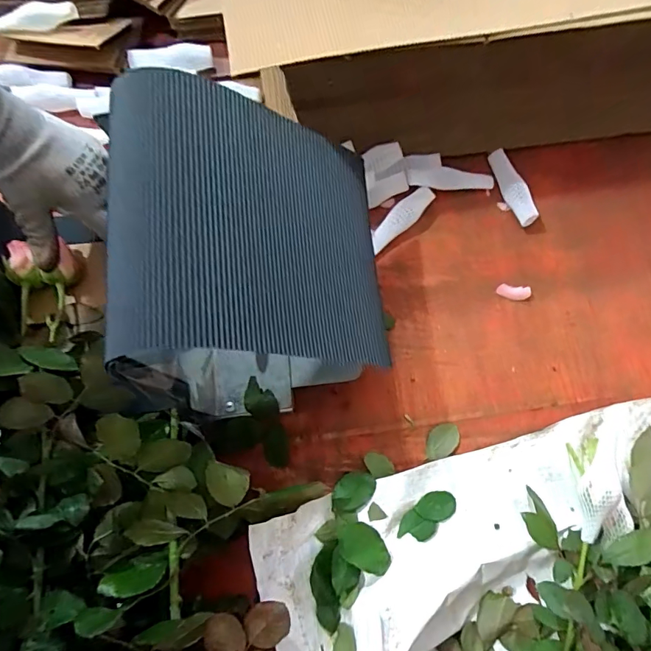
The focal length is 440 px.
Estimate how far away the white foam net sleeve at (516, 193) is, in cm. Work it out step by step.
Edges: (493, 151), (532, 224)
Real span ~ 9.4 cm
Span in pixels = sqrt((532 - 493)**2 + (224 - 151)**2) = 83 px
Depth = focal length * real span / span in pixels = 440 * 9.4 / 83 = 49.8 cm
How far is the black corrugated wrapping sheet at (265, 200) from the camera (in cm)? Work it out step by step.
Edges: (160, 68), (160, 362)
Real span ~ 28.1 cm
Span in pixels = 362 - 68 = 294 px
Depth = focal length * real span / span in pixels = 440 * 28.1 / 294 = 42.1 cm
